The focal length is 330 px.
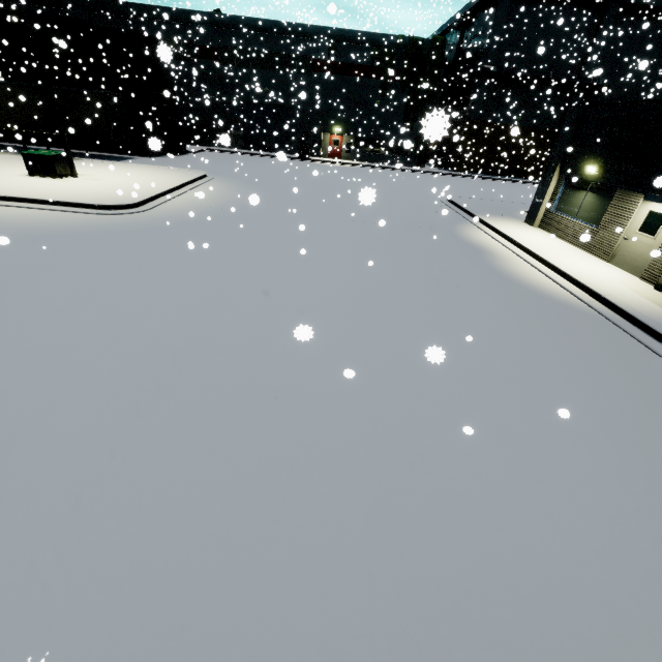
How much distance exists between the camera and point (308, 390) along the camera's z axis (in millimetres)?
5266

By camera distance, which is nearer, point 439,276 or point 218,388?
point 218,388

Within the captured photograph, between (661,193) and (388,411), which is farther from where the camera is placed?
(661,193)

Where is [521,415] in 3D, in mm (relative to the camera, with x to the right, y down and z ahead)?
(3018, 1333, 5234)

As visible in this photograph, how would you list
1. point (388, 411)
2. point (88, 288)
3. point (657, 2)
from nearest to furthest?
point (388, 411) < point (88, 288) < point (657, 2)

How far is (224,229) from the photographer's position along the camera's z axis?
1212 cm

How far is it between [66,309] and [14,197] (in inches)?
378

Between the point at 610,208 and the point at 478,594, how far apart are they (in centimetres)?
1437

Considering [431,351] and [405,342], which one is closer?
[431,351]

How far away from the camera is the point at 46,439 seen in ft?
13.5

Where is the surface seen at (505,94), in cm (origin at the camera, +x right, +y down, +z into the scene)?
(1794, -2432, 3406)

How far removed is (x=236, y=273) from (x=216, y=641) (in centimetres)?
757

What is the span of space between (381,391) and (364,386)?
0.92 feet

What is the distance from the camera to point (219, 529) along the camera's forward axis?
3.40 meters

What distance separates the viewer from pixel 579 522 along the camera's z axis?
381 cm

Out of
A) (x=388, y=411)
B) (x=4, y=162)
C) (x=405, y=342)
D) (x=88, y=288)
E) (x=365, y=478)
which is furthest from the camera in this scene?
(x=4, y=162)

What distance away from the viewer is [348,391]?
5332 millimetres

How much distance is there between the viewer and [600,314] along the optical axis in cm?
877

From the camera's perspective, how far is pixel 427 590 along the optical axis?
3.12 metres

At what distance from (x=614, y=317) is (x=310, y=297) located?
25.8 ft

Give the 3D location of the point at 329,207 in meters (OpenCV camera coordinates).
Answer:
(-0.08, -6.30, 16.88)

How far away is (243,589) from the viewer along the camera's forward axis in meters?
2.99

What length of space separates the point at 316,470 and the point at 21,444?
360 cm
